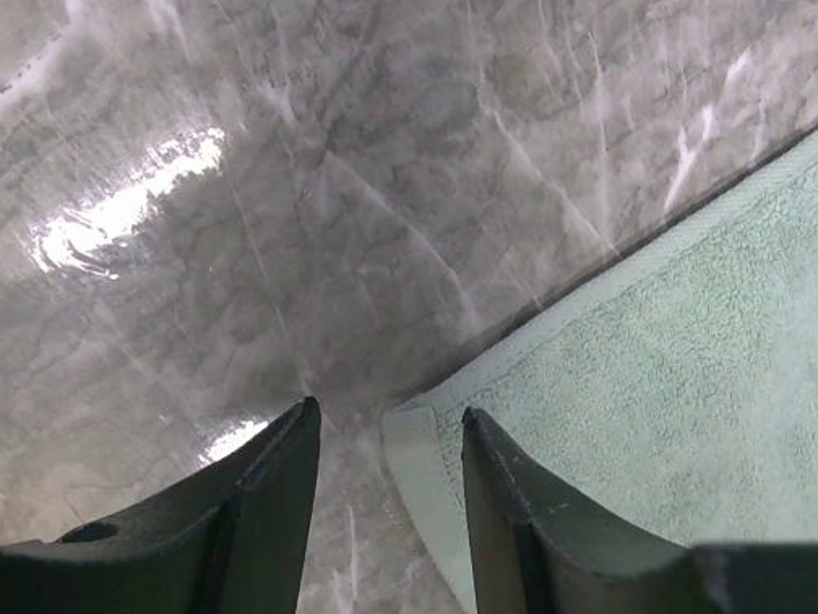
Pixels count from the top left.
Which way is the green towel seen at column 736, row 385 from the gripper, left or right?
Right

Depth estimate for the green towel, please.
7.5 inches

